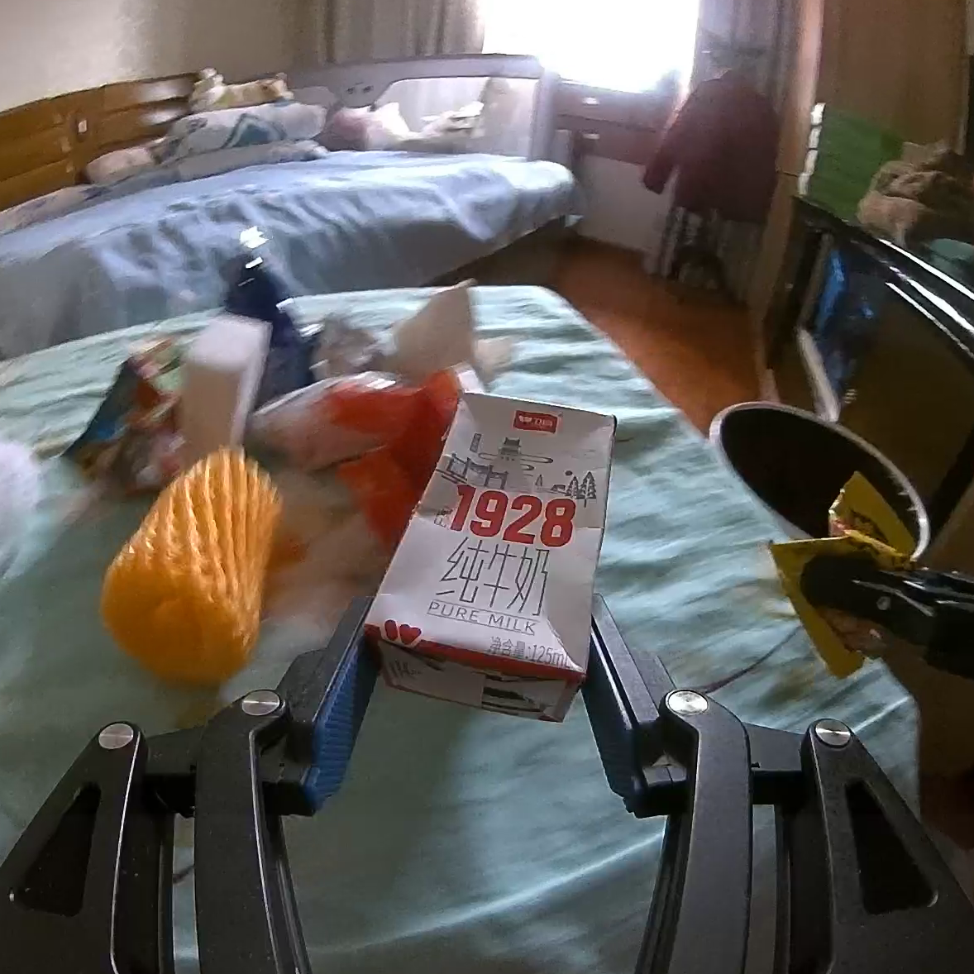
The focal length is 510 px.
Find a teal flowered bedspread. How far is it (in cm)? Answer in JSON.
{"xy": [476, 866], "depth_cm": 12.5}
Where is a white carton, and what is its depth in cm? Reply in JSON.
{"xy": [480, 612], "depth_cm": 10.3}
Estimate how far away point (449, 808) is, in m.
0.14
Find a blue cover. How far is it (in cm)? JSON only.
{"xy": [347, 220], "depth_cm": 72.8}
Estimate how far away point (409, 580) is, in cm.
10.9
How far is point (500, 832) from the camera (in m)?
0.13
